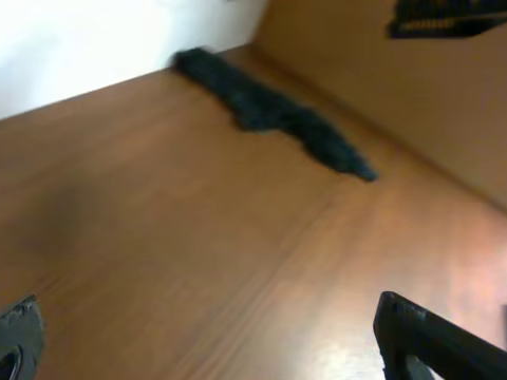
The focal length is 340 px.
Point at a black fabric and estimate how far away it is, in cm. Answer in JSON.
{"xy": [265, 111], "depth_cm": 68.5}
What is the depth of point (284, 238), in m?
0.484
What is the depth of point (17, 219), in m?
0.367
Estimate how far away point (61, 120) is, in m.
0.492
